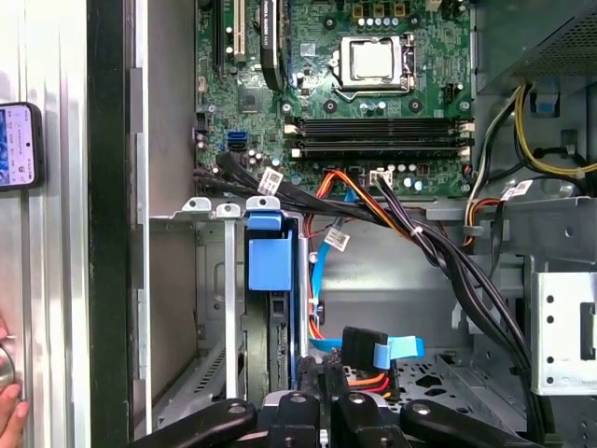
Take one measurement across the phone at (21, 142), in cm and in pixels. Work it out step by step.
Real size ~ 7.9 cm
Edge pixels: (21, 103), (21, 189)
Size in the image = 189 - 103 = 86 px
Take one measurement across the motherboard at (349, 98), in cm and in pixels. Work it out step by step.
Real size ~ 24.5 cm
Edge pixels: (196, 98), (472, 98)
Size in the image = 472 - 196 = 276 px
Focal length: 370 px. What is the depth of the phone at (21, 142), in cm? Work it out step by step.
Distance from the camera = focal length * real size / size in the image = 370 * 7.9 / 86 = 34.0 cm
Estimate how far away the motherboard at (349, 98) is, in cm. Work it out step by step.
Distance from the camera = focal length * real size / size in the image = 370 * 24.5 / 276 = 32.8 cm
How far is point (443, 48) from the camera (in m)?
0.324
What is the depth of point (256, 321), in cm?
19.3
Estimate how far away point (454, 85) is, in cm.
31.9
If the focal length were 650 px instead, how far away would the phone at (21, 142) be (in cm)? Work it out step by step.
Distance from the camera = focal length * real size / size in the image = 650 * 7.9 / 86 = 59.7 cm
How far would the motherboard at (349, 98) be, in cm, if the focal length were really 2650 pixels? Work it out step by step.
Distance from the camera = focal length * real size / size in the image = 2650 * 24.5 / 276 = 235.2 cm
